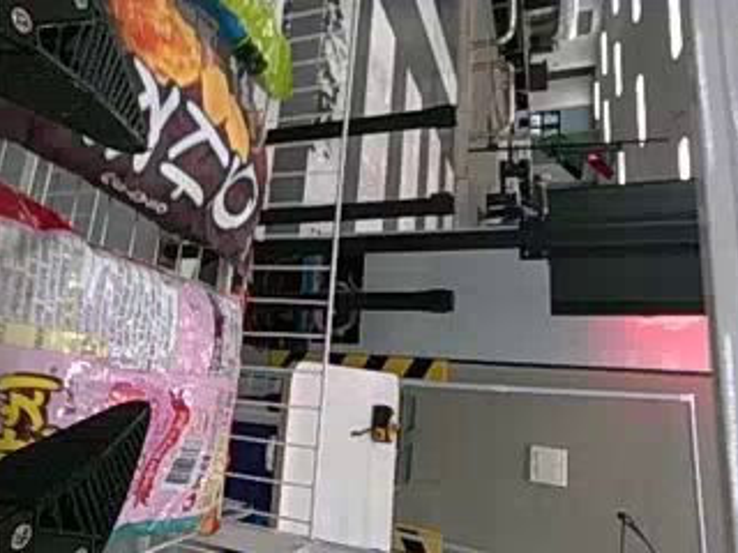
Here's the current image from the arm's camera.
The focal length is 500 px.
Less than 20 inches between the lens and the brown bag located at (197, 148)? Format: JSON -> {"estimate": true}
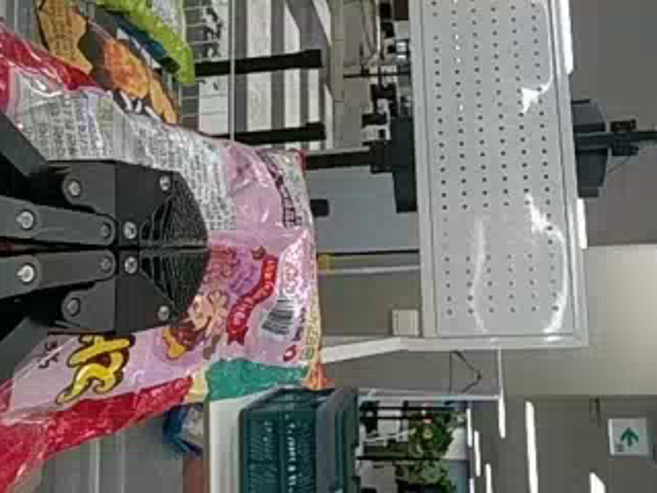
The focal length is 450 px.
Less than 50 inches between the lens and pixel (415, 99)? Format: JSON -> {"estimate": true}
